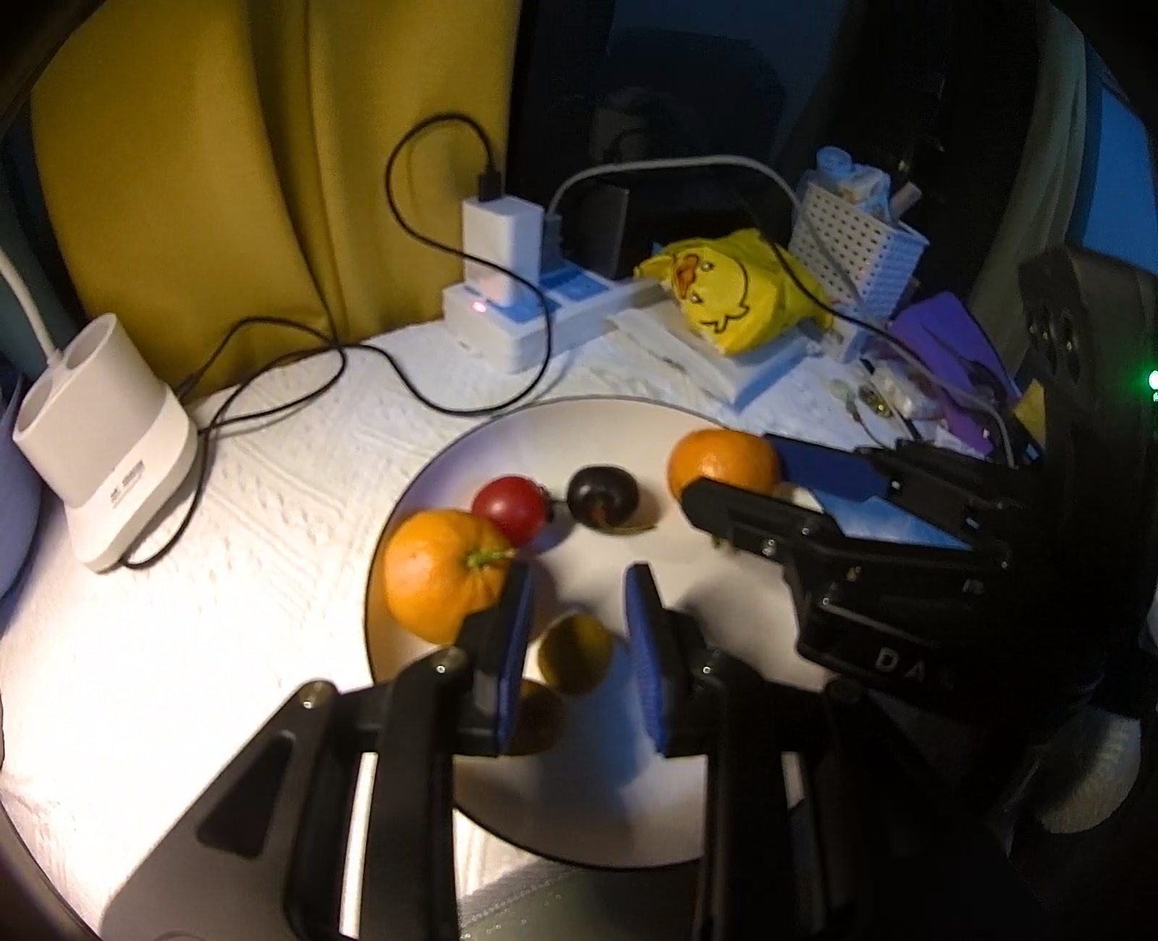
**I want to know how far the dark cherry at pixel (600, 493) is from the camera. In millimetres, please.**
162mm

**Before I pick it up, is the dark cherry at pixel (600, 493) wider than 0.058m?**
No

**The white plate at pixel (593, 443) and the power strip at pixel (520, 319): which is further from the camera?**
The power strip

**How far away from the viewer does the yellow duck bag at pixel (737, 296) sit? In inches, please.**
9in

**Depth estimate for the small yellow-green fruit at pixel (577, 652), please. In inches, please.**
5in

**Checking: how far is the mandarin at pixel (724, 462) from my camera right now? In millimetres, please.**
150mm

